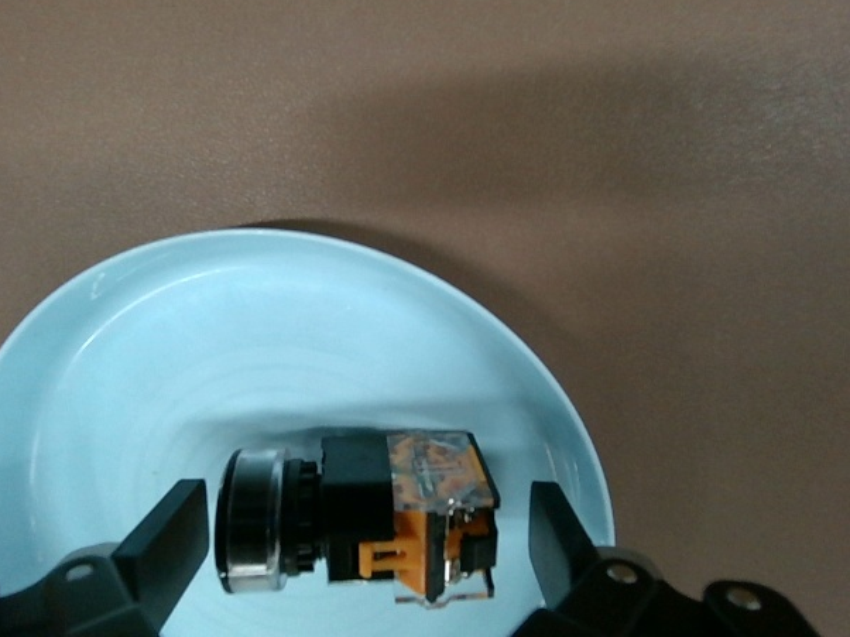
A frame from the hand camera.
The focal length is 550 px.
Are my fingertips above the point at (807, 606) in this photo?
Yes.

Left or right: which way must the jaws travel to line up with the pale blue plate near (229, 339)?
Left.

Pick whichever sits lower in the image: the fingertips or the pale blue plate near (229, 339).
The fingertips.

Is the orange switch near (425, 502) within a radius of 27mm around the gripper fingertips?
No.

